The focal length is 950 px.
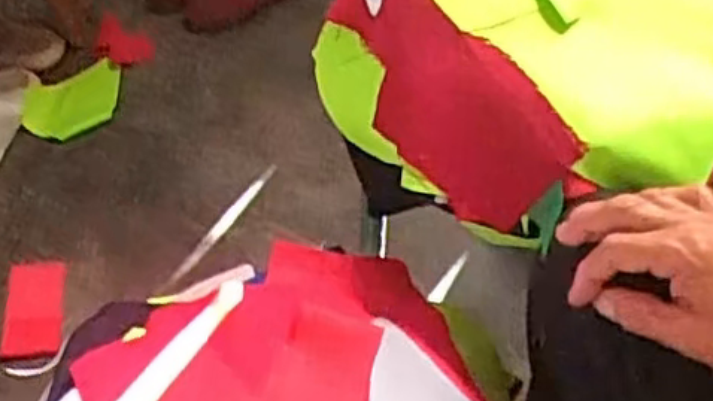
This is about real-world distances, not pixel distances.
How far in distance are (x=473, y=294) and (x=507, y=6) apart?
1.545ft

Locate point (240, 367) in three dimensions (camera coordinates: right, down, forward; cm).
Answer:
(-7.5, 10.8, 61.9)

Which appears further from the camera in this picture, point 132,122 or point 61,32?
point 61,32

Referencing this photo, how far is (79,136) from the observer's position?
1391 millimetres

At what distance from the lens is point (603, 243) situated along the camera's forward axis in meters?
0.506

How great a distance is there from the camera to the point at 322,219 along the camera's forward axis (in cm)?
134.9

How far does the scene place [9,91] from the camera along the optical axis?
1397 millimetres

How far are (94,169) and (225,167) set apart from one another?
19.3cm

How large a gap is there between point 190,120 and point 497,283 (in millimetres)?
526

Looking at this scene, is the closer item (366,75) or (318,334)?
(318,334)

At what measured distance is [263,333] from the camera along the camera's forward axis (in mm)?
636

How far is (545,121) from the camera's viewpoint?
634 mm

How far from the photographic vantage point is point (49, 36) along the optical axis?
61.06 inches

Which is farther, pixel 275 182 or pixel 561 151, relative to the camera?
pixel 275 182

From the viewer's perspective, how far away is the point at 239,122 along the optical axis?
135.6cm

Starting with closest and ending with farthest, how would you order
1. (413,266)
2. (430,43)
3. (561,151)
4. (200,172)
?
(561,151) < (430,43) < (413,266) < (200,172)

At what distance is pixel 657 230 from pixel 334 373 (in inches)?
9.08

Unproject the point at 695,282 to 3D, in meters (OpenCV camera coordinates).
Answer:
(0.167, 0.040, 0.472)

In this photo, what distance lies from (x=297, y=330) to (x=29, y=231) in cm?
81.5

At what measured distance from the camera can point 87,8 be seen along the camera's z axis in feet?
5.039

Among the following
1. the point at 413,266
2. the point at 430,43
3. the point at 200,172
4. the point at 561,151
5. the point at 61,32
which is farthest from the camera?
the point at 61,32

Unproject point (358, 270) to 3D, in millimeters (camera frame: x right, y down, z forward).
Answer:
(2, 50, 683)

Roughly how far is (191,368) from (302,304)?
0.283 feet
